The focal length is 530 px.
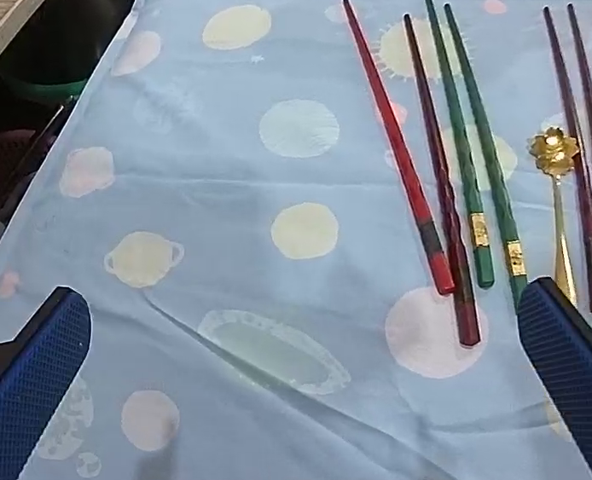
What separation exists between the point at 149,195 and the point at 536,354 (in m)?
0.243

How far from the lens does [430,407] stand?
22.3cm

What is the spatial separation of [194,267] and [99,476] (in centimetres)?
12.1

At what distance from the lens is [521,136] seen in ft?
0.945

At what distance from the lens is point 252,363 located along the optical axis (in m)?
0.244

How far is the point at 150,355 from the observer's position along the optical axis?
0.824 feet

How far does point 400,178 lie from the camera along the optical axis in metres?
0.284

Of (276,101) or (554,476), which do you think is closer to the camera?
(554,476)

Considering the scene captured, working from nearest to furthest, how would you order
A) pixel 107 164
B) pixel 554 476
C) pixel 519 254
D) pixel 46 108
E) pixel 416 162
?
1. pixel 554 476
2. pixel 519 254
3. pixel 416 162
4. pixel 107 164
5. pixel 46 108

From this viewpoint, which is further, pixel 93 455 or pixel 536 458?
pixel 93 455

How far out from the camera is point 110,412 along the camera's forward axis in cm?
23.8

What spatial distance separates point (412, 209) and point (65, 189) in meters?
0.211

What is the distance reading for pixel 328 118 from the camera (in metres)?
0.311

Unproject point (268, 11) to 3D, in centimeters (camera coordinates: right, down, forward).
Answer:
(-2.2, -17.2, 37.1)

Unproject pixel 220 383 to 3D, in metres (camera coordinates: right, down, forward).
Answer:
(-0.035, 0.069, 0.241)

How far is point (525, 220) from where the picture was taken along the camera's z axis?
0.262m

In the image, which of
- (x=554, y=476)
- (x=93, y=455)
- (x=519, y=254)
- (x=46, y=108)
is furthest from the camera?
(x=46, y=108)

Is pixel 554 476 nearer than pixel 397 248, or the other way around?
pixel 554 476

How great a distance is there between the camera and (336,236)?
0.272 m

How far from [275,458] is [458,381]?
8.8cm

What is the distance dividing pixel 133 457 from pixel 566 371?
201 millimetres

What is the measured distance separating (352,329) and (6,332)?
0.631 ft

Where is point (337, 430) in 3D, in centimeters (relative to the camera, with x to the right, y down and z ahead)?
(1.8, 8.6, 22.4)
